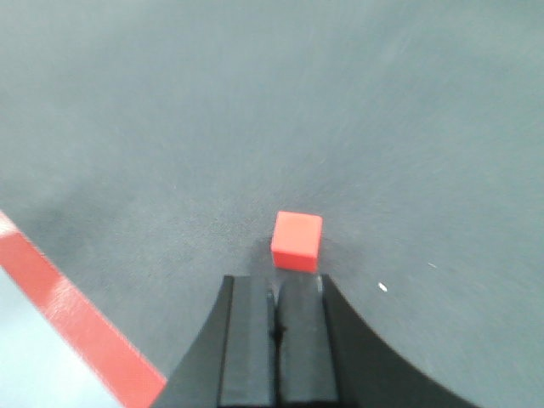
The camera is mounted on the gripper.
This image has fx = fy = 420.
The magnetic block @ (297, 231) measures 36 millimetres across.
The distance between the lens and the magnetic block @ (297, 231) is 325 millimetres.
